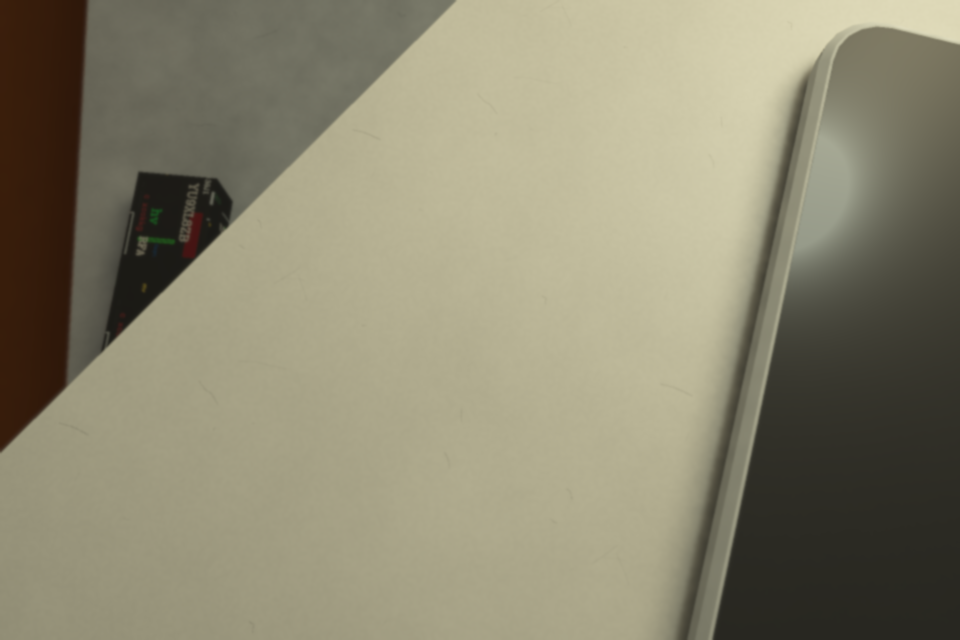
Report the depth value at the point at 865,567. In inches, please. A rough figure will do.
5
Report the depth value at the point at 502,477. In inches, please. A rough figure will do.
6
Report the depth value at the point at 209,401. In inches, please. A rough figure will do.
6
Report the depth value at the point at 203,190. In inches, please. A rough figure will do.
20
